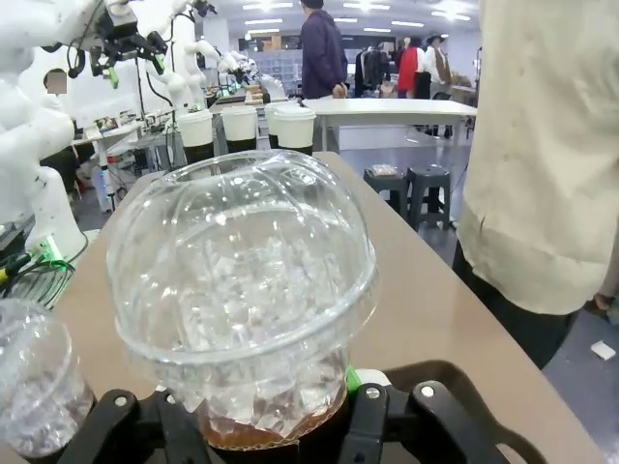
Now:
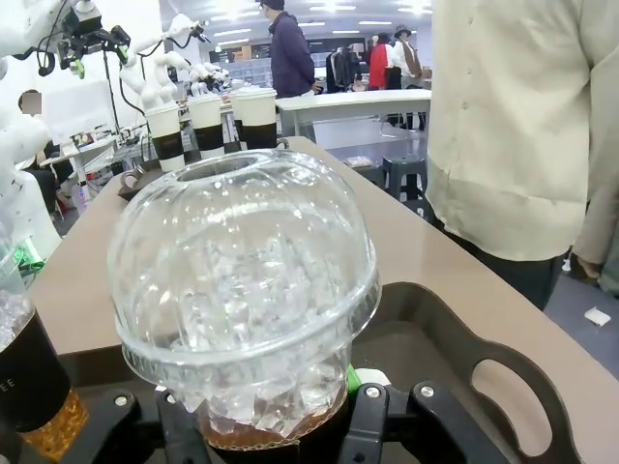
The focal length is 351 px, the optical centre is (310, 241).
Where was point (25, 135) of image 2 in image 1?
[51, 130]
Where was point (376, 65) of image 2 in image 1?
[406, 68]
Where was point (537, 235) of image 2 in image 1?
[558, 291]
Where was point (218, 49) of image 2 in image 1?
[247, 37]
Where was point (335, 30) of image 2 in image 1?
[366, 27]
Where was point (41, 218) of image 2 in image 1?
[63, 217]
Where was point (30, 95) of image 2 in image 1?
[55, 74]
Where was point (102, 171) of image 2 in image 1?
[123, 155]
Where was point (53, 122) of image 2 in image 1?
[78, 105]
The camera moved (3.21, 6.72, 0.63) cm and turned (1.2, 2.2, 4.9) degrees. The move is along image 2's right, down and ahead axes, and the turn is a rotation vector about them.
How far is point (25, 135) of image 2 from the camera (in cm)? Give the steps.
In image 1: (51, 130)
Lens distortion: too large to triangulate
Depth by eye ≈ 66.8 cm
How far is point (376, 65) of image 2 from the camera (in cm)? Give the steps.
In image 1: (406, 68)
Lens distortion: too large to triangulate
Depth by eye ≈ 537.0 cm
